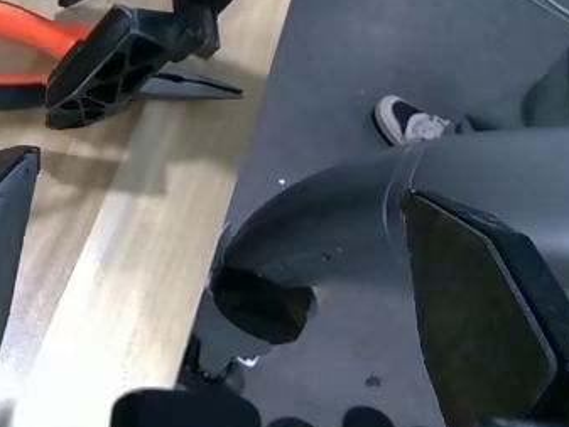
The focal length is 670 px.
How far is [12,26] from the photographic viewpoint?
11.03 inches

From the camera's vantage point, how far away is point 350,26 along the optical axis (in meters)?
1.290

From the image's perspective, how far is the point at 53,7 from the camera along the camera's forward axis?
0.313 m

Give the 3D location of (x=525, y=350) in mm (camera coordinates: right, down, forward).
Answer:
(30, 17, 92)

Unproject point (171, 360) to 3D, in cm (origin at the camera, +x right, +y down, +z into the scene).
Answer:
(-4.5, 5.7, 25.6)

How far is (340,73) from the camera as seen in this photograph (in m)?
1.221

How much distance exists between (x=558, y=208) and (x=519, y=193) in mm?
21

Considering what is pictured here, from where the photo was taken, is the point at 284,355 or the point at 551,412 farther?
the point at 284,355

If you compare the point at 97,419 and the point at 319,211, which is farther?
the point at 319,211

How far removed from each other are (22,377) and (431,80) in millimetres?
1175

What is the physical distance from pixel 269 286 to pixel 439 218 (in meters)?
0.435

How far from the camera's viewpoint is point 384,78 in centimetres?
125.7

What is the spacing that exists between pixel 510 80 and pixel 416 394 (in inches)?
27.79

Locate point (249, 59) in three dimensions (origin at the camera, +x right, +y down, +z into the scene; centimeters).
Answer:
(-2.0, -8.1, 34.4)

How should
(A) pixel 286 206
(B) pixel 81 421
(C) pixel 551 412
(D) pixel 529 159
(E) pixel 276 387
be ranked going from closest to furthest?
1. (C) pixel 551 412
2. (B) pixel 81 421
3. (D) pixel 529 159
4. (A) pixel 286 206
5. (E) pixel 276 387

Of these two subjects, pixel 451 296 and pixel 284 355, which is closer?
pixel 451 296

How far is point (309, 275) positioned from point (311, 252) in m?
0.028

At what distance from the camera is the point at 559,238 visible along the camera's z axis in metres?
0.360

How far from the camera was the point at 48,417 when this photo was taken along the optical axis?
0.754 ft

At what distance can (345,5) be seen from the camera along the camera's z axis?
1.316 metres

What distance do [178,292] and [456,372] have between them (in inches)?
6.95

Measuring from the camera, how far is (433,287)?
11.6 centimetres

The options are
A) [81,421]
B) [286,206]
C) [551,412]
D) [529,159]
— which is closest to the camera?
[551,412]
